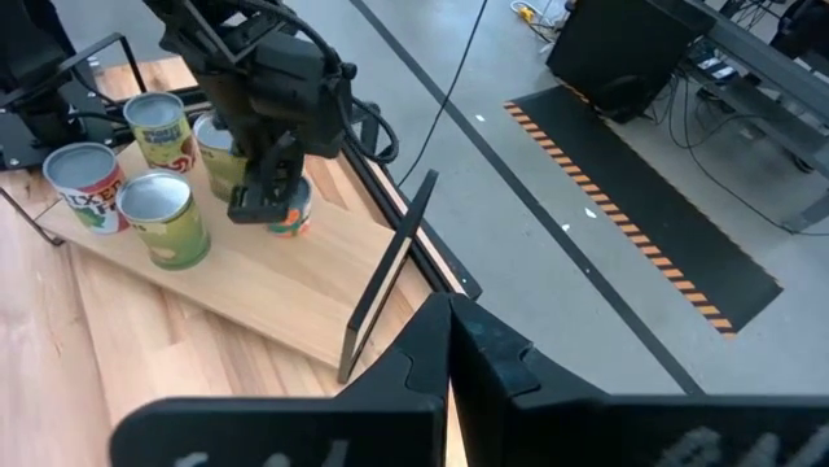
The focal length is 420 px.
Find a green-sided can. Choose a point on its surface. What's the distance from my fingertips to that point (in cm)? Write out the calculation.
Where the fingertips would meet: pixel (452, 308), depth ≈ 10.9 cm
Green-sided can: pixel (153, 109), depth ≈ 50.6 cm
Forward = object depth − fingertip depth = 50.6 − 10.9 = 39.7 cm
Right of the fingertips ≈ -32.2 cm
Down from the fingertips ≈ -17.2 cm
Total distance = √(forward² + right² + down²) = √(39.7² + (-32.2)² + (-17.2)²) = 53.9 cm
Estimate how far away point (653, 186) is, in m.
2.13
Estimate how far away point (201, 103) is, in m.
0.69
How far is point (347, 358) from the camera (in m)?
0.42
